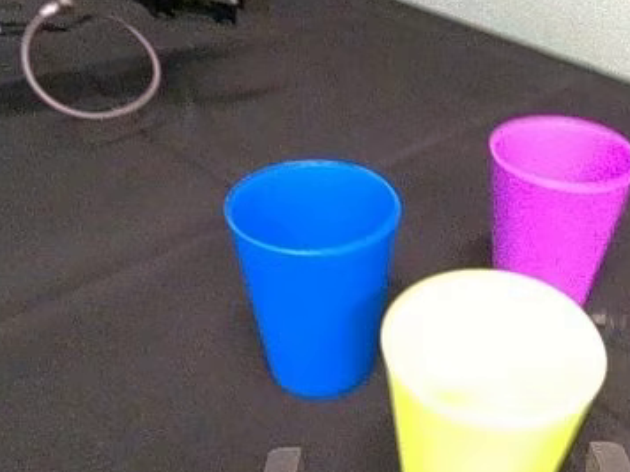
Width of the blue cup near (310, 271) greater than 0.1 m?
No.
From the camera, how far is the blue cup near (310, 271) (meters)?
0.237
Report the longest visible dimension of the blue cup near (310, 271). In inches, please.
3.7
